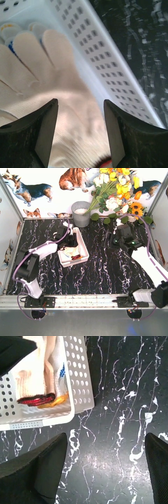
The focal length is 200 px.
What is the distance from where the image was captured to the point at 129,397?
33.3 cm

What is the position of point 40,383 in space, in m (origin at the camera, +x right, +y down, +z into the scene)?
(-0.073, -0.062, 0.347)

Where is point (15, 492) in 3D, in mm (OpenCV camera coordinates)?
(-23, 25, 72)

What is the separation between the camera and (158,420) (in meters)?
0.311

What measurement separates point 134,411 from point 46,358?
0.589 feet

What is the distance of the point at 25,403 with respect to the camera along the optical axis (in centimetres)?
36.9

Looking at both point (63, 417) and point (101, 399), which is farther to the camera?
point (101, 399)

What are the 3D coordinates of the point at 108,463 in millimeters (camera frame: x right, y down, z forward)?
(46, 81, 372)

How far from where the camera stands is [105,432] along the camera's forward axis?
0.367 meters

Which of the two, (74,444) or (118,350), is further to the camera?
(74,444)

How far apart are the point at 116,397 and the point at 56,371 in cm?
11.7

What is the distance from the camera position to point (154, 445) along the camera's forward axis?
0.382 ft

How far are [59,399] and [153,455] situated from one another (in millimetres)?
250

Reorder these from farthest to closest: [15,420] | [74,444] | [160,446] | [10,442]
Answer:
[10,442]
[15,420]
[74,444]
[160,446]

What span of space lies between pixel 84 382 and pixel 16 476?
10.92 inches

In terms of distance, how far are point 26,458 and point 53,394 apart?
259 millimetres

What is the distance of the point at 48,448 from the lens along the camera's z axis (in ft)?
0.362

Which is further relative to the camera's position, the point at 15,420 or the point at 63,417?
the point at 15,420

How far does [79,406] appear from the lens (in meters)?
0.314

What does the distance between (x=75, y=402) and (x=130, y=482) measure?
0.580ft

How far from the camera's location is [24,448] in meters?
0.485

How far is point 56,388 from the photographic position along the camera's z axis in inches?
13.98

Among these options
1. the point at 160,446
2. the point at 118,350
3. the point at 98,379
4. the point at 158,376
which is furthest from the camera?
the point at 98,379
